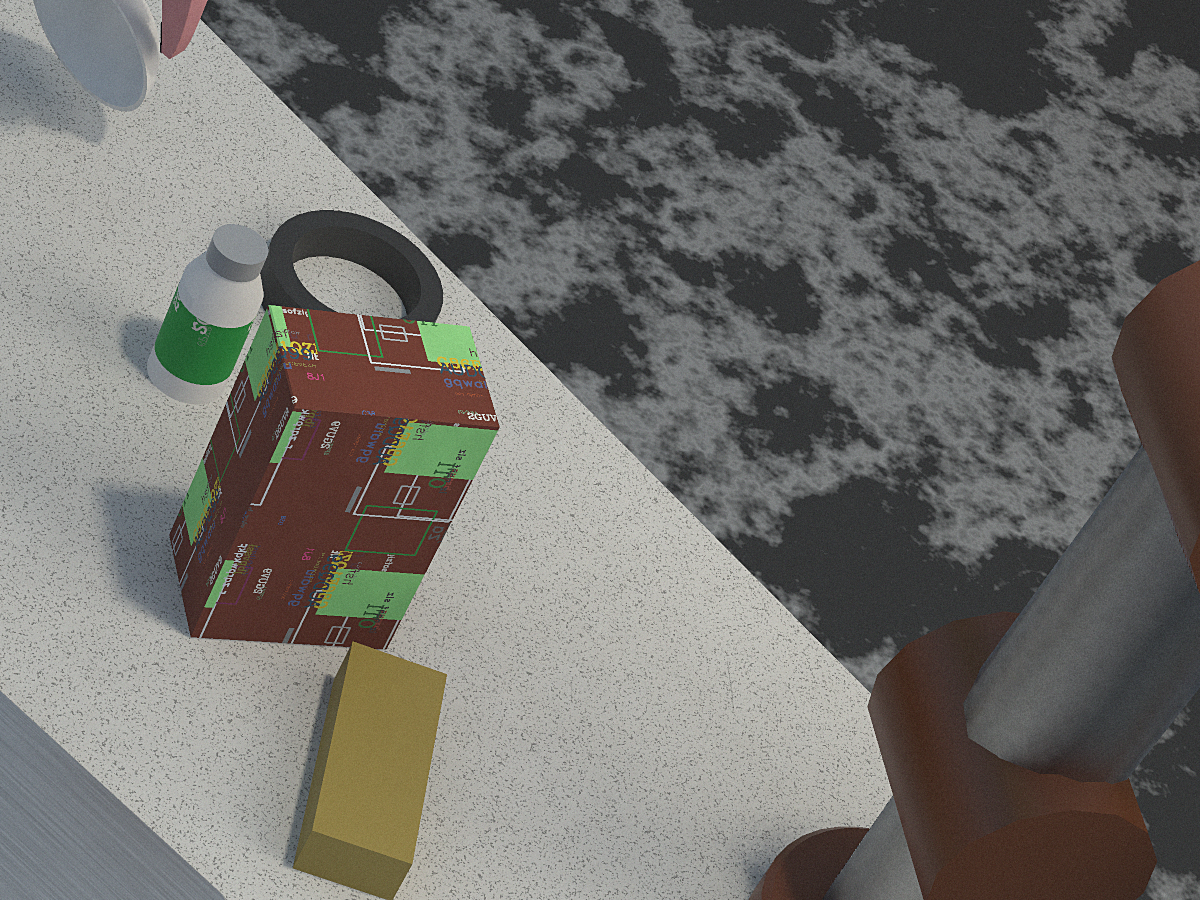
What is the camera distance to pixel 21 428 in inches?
69.16

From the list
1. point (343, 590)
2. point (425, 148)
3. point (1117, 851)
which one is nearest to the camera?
point (1117, 851)

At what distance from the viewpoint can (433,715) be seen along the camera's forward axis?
5.522 feet

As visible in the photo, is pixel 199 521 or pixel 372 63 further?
pixel 372 63

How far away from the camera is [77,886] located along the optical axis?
155.0 centimetres

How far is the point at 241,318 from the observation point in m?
1.780

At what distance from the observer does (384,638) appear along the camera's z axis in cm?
173.7

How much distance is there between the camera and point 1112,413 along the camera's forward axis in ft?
11.042

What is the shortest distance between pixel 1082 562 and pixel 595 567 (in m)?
0.407

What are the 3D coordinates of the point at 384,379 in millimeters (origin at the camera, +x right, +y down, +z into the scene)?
(-103, -34, 1629)

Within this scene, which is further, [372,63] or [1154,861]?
[372,63]

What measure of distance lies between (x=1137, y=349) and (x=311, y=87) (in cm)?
187.8

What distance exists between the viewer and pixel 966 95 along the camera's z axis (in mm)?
3669

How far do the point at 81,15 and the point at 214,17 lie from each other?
134.2cm

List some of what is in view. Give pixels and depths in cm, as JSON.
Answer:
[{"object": "bottle", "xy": [210, 317], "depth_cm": 177.5}, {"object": "box", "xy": [331, 478], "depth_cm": 163.5}]

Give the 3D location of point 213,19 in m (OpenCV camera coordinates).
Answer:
(-0.370, -0.412, 3.261)

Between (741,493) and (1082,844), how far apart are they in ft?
5.002

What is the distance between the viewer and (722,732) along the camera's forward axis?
5.890ft
